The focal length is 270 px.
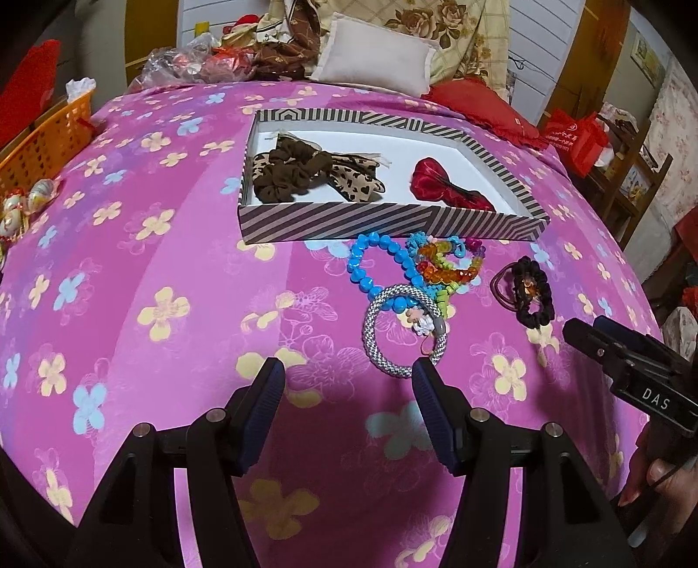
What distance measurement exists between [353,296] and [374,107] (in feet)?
1.490

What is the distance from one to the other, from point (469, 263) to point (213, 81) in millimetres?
896

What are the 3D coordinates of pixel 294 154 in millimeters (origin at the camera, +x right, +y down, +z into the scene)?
(-52, -130, 224)

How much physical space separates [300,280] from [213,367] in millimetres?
81

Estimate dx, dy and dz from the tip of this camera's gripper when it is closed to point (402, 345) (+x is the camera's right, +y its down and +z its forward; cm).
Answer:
(3.3, -0.2, 3.4)

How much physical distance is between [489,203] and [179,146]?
16.05 inches

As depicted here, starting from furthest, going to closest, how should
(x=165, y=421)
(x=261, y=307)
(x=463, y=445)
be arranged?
1. (x=261, y=307)
2. (x=165, y=421)
3. (x=463, y=445)

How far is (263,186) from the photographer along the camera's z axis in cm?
20.8

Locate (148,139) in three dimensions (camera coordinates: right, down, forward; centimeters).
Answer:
(-29.0, -22.1, 25.6)

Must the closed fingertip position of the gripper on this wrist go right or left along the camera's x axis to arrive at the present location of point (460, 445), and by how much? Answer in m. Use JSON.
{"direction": "right", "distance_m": 0.033}

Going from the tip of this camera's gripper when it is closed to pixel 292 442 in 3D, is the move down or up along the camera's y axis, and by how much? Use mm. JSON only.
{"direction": "down", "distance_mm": 42}

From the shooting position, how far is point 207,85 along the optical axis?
0.492 m

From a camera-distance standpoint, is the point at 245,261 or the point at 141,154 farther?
the point at 141,154

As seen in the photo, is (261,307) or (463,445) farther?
(261,307)

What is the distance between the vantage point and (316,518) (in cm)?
9.9

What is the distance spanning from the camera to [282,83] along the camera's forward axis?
1.648ft

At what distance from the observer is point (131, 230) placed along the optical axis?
179 millimetres

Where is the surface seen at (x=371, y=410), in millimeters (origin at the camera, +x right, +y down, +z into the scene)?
(12, 64, 138)

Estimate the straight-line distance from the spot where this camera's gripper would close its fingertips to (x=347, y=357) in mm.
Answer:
24

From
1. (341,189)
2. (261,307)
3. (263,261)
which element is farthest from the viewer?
(341,189)

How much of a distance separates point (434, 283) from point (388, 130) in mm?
278

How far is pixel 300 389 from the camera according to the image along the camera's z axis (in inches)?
5.45

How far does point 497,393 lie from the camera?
154 millimetres

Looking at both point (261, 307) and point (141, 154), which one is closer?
point (261, 307)

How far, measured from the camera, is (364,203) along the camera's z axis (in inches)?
7.08

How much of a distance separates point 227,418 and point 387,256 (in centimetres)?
16.5

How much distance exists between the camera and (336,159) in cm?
23.6
